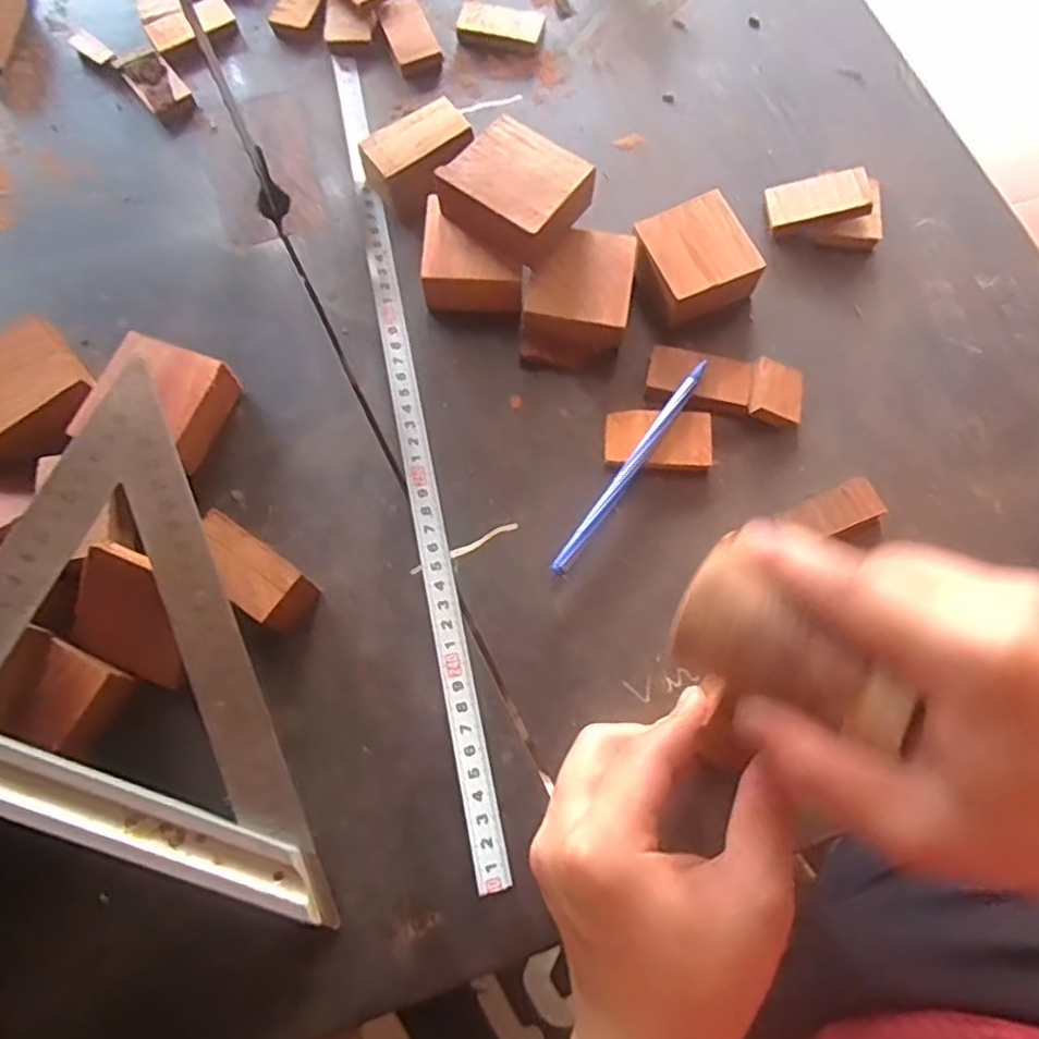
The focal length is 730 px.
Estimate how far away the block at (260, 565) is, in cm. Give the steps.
Edges: (202, 519), (314, 608)
Real span ≈ 6.8 cm
Span in pixels = √((314 - 202)² + (608 - 519)²) = 143 px
Depth = focal length × real span / span in pixels = 730 × 6.8 / 143 = 34.7 cm
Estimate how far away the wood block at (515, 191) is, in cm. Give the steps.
Edges: (458, 154), (571, 228)
Real span ≈ 7.2 cm
Span in pixels = √((571 - 458)² + (228 - 154)²) = 135 px
Depth = focal length × real span / span in pixels = 730 × 7.2 / 135 = 38.9 cm
